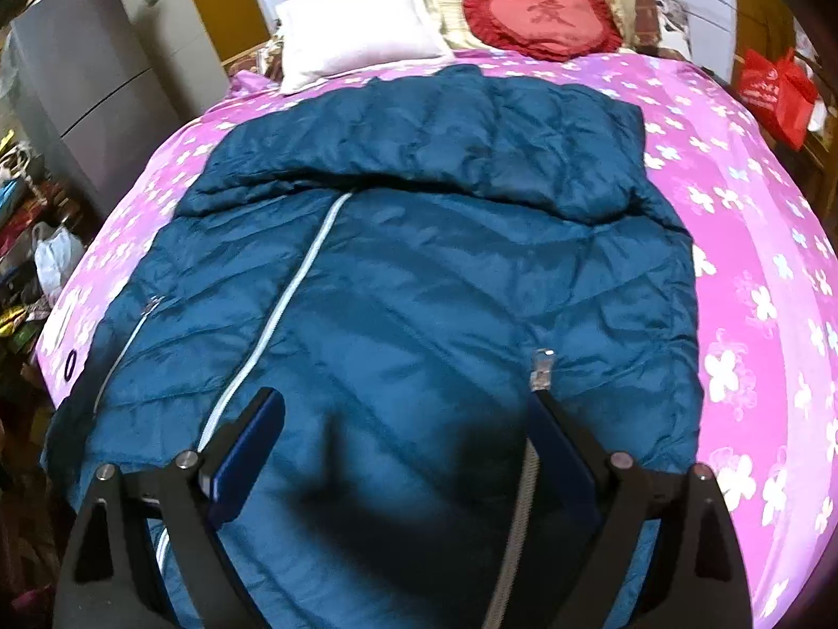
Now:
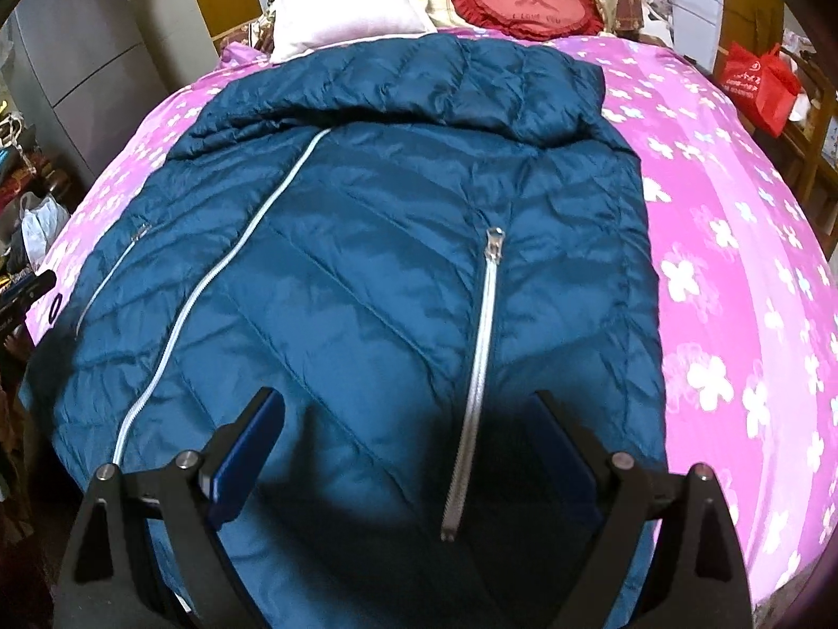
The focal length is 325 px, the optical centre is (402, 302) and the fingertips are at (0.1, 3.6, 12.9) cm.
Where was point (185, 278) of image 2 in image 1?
[203, 390]
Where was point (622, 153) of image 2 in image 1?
[675, 233]
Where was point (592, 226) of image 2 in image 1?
[644, 339]
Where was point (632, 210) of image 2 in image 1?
[686, 312]
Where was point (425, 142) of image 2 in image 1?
[461, 223]
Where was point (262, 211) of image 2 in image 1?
[280, 308]
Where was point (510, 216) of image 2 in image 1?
[560, 331]
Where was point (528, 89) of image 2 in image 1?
[571, 150]
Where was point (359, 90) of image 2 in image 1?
[379, 152]
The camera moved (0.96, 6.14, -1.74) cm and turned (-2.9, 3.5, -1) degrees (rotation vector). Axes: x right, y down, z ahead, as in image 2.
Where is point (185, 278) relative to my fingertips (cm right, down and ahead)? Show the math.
Same point in image 1: (203, 390)
Lens distortion: too large to triangulate
Depth: about 18.8 cm
Right of the camera: about -15.0 cm
Down from the camera: about -1.6 cm
From the fingertips = (right, down, depth) - fingertips = (-15.0, -1.6, 18.8) - (0.1, 3.6, 12.9) = (-15.1, -5.2, 5.9) cm
Between the fingers? no
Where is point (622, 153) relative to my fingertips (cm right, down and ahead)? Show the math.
Same point in image 1: (675, 233)
Lens distortion: too large to triangulate
Depth: about 18.6 cm
Right of the camera: about 16.8 cm
Down from the camera: about -11.3 cm
From the fingertips = (right, down, depth) - fingertips = (16.8, -11.3, 18.6) - (0.1, 3.6, 12.9) = (16.7, -14.9, 5.7) cm
Between the fingers? no
